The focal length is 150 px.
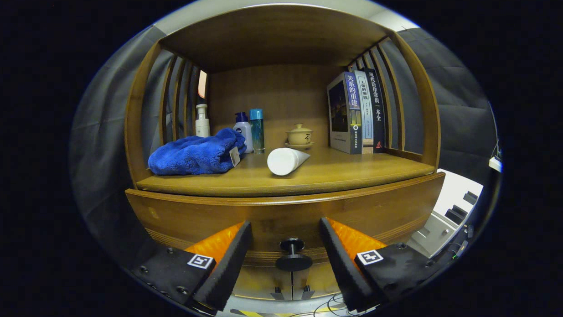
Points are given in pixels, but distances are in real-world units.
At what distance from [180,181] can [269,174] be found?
0.443ft

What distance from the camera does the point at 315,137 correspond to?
533 mm

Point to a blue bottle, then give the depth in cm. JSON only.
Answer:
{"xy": [257, 130], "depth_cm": 44.5}

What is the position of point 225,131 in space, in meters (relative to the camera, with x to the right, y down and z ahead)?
(-0.121, -0.069, 0.306)

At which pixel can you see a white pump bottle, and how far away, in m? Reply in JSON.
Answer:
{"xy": [202, 121], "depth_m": 0.415}

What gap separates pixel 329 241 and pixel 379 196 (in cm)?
8.5

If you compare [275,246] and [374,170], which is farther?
[374,170]

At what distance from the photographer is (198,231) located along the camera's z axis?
0.479 ft

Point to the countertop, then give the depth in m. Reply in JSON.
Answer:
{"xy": [353, 169], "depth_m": 0.201}

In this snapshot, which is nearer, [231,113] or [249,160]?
[249,160]

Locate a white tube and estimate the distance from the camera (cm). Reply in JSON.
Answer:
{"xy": [286, 160], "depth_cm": 19.2}

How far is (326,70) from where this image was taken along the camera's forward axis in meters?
0.479

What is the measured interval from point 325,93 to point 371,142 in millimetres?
301

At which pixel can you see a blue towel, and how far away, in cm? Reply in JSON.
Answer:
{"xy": [196, 153], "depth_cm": 20.7}

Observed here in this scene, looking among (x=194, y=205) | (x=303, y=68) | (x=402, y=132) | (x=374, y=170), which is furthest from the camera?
(x=303, y=68)

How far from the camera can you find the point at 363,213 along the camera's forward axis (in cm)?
14.0

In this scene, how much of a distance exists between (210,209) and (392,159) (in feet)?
1.076

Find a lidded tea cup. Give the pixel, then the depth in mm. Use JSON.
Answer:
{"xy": [299, 135], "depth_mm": 439}

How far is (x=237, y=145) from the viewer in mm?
325

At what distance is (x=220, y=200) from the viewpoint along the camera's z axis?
0.477 feet

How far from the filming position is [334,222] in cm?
12.9

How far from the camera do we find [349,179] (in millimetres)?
162

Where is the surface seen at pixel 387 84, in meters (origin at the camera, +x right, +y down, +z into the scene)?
(0.275, -0.227, 0.269)
